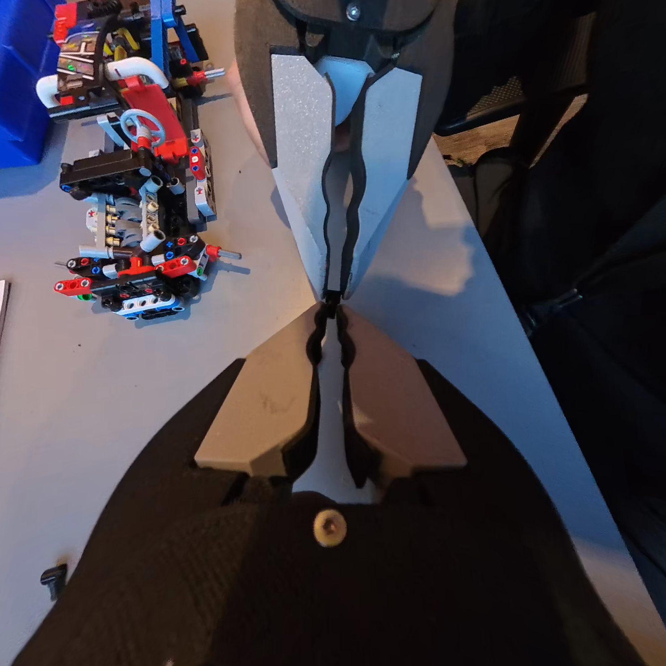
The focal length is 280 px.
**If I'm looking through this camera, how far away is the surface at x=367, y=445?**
Depth: 6.8 cm.

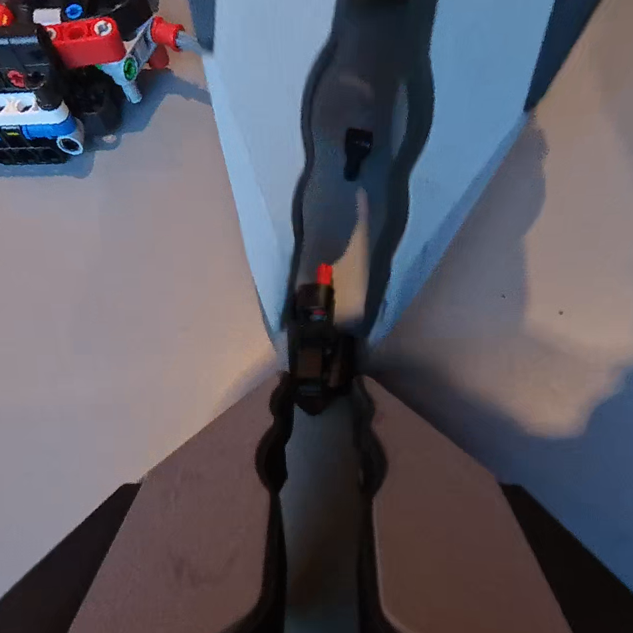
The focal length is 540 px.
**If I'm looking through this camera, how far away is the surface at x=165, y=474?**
Depth: 9.4 cm.

